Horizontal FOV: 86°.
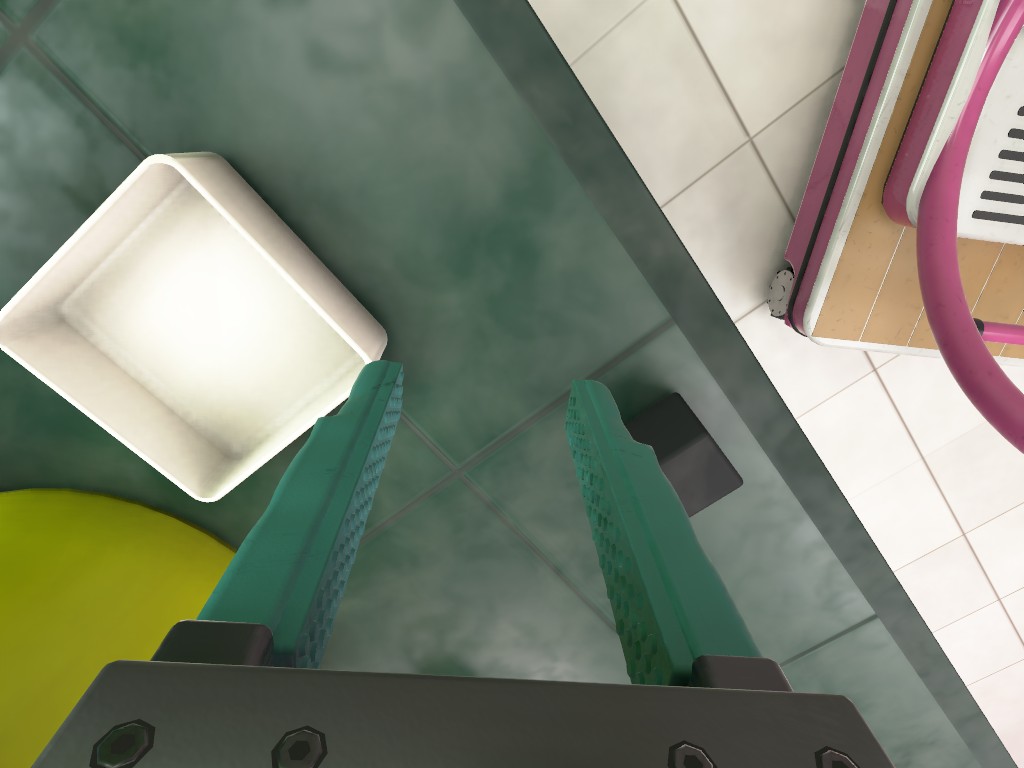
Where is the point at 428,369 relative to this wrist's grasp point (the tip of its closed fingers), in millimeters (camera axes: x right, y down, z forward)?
(-37, -11, 130)

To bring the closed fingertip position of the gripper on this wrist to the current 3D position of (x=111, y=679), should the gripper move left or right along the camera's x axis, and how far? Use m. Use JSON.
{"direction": "left", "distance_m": 0.031}

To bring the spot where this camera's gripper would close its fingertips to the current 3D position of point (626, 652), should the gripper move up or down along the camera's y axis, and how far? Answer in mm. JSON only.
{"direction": "down", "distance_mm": 43}

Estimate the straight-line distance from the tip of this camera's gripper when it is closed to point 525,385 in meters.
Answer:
0.137

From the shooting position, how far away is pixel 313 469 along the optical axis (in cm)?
10.7

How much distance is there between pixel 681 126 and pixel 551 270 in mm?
886

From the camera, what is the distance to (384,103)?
0.245 metres

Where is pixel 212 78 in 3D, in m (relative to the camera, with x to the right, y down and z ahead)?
(-0.130, -0.132, 0.238)

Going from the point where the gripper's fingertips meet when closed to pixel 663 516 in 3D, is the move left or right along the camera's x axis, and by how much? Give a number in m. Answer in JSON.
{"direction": "right", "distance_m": 0.037}

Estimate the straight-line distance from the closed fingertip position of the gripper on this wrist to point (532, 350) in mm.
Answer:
131

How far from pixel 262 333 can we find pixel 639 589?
9.78 inches

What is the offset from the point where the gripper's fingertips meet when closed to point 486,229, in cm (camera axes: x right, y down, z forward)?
(-0.5, -7.9, 10.1)

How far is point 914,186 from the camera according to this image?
810mm

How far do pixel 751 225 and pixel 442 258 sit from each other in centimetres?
98.9

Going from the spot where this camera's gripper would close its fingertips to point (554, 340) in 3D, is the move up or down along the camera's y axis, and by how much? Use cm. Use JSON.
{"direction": "up", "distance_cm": 2.7}

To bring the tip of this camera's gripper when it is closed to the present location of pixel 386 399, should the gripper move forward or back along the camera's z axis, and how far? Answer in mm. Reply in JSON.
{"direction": "back", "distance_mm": 29}

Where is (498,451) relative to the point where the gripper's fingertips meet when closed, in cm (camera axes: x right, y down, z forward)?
(0.0, 3.6, 15.3)

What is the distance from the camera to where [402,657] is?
387 millimetres

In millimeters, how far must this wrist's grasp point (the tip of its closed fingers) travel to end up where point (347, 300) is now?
128

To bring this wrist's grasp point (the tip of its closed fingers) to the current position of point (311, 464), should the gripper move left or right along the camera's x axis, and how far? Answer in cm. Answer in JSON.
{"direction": "left", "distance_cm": 3.2}
